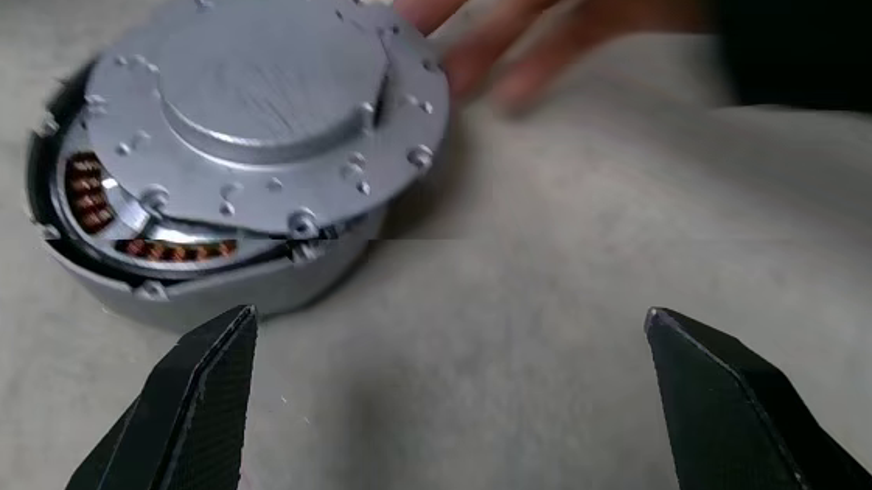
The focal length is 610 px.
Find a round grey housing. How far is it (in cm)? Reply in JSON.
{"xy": [218, 164], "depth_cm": 13.9}
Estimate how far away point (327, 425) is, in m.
0.14
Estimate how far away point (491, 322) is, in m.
0.15
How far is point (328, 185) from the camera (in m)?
0.14
